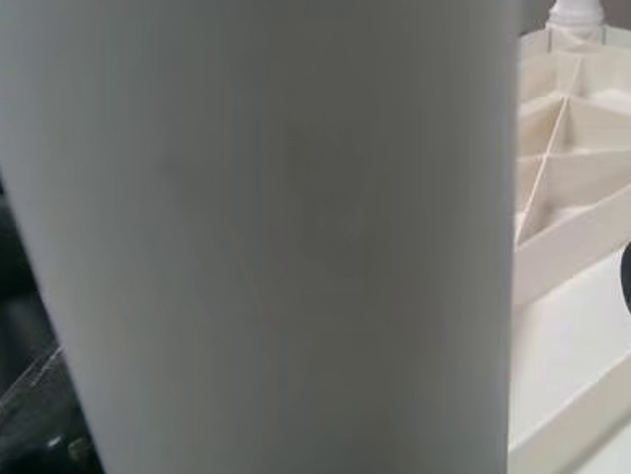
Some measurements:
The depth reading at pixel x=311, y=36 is 5 centimetres.
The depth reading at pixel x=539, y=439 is 19 centimetres.
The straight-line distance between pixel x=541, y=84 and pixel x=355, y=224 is 48 centimetres.
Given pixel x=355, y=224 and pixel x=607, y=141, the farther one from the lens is pixel x=607, y=141.
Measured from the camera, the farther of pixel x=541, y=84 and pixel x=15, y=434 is pixel x=541, y=84.
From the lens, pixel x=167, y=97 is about 5 centimetres away.
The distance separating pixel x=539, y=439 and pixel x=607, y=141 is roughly 32 centimetres.
